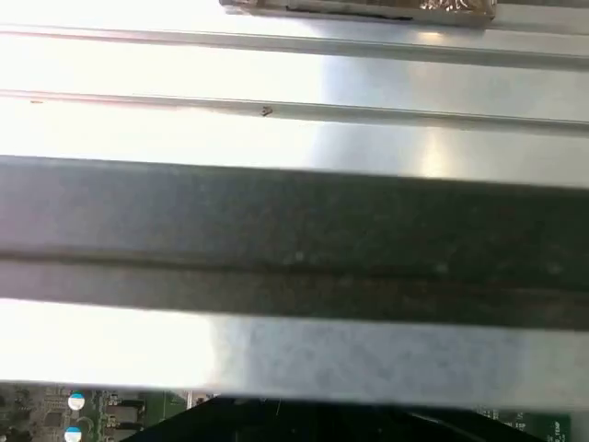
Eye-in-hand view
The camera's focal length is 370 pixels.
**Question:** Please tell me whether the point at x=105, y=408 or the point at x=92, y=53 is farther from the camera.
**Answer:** the point at x=92, y=53

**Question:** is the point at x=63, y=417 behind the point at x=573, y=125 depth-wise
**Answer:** no

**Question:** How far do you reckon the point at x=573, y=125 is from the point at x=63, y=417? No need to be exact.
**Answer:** Straight line: 316 mm.

